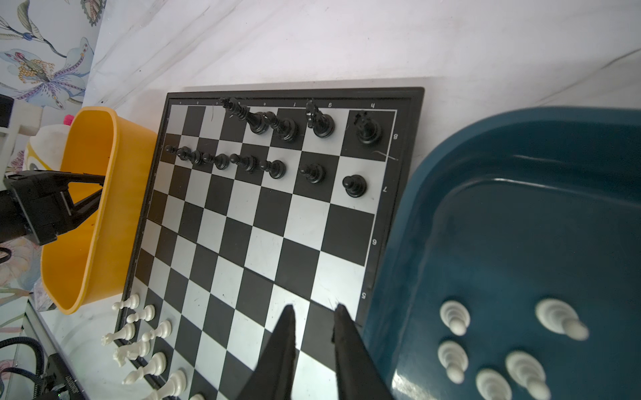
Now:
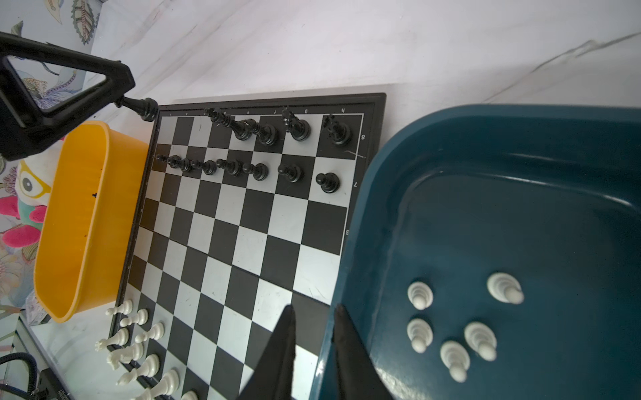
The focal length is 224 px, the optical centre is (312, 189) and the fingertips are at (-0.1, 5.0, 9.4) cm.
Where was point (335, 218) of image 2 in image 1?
[360, 225]
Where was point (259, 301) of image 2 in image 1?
[272, 308]
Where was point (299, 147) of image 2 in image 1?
[322, 144]
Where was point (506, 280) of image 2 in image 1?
[562, 309]
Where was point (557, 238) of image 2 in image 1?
[627, 265]
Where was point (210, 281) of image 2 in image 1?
[220, 282]
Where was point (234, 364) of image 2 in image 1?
[244, 370]
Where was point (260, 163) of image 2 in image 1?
[277, 160]
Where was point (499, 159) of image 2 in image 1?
[561, 170]
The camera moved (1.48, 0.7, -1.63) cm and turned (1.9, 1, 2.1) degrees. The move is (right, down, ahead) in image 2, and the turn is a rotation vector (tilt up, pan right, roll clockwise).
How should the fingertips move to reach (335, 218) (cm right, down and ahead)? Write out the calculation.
Same point in image 1: (360, 225)
Lens distortion: small
With the camera's turn undone = (360, 225) rotated by (-1.9, -1, -2.1) degrees = (358, 231)
Shift in x = 358 - 335 = 23 px
Pixels from centre = 358 - 312 = 46 px
Depth = (focal length * move right - pixels from centre * move ahead) / shift = (224 * 1.48 - 46 * (-1.63)) / 23 = (331.52 - (-74.98)) / 23 = 406.5 / 23 = 17.7 cm
Right of the camera: about 1.8 cm
Down from the camera: about 2.1 cm
From the fingertips = (right, down, depth) - fingertips = (1.8, 2.1, 17.7) - (-0.1, 5.0, 9.4) = (1.9, -2.9, 8.3) cm
If I closed now, would that point be between the fingertips? no
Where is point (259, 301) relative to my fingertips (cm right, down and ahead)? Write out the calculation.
Same point in image 1: (272, 308)
Lens distortion: small
With the camera's turn undone = (272, 308) rotated by (-1.9, -1, -2.1) degrees = (272, 320)
Shift in y = 320 - 301 = 19 px
Pixels from centre = 320 - 189 = 131 px
Depth = (focal length * move down - pixels from centre * move ahead) / shift = (224 * 0.7 - 131 * (-1.63)) / 19 = (156.8 - (-213.53)) / 19 = 370.33 / 19 = 19.5 cm
Right of the camera: about -4.6 cm
Down from the camera: about 9.2 cm
From the fingertips = (right, down, depth) - fingertips = (-4.6, 9.2, 19.5) - (-0.1, 5.0, 9.4) = (-4.5, 4.2, 10.1) cm
If I closed now, would that point be between the fingertips? no
